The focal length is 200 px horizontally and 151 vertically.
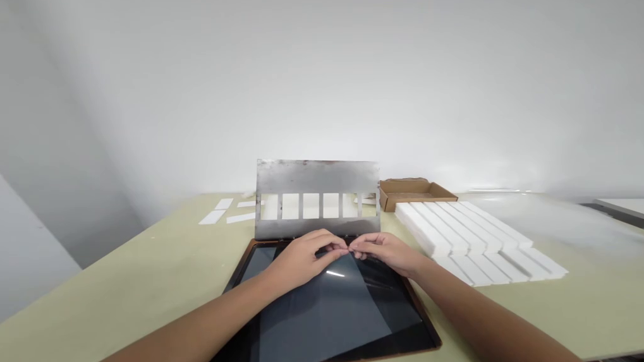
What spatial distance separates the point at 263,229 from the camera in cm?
47.4

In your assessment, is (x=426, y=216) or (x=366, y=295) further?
(x=426, y=216)

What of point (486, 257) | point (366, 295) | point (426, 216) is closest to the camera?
point (366, 295)

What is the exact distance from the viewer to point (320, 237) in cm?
33.6

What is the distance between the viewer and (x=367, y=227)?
477mm

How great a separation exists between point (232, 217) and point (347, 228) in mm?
336

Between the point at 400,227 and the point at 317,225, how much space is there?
0.23 m

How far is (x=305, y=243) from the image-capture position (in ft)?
1.07

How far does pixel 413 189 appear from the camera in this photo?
29.01 inches

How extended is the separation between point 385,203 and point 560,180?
0.98 meters

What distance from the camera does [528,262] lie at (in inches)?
14.06

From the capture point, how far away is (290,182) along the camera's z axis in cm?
48.0

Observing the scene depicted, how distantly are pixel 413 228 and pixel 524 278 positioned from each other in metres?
0.24

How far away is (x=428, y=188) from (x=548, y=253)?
413mm

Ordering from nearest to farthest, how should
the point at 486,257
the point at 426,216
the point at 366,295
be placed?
the point at 366,295 < the point at 486,257 < the point at 426,216

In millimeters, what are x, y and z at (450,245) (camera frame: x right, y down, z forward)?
(277, 187, 398)

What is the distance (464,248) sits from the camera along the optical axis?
1.296 ft

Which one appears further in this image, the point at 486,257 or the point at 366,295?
the point at 486,257

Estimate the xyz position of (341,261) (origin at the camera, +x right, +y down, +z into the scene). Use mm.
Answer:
(38, 199, 370)

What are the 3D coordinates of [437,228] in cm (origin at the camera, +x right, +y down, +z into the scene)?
(28.1, 15.4, 45.2)

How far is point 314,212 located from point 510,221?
0.66m

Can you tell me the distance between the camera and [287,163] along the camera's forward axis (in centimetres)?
48.3

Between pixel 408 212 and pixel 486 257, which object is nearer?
pixel 486 257
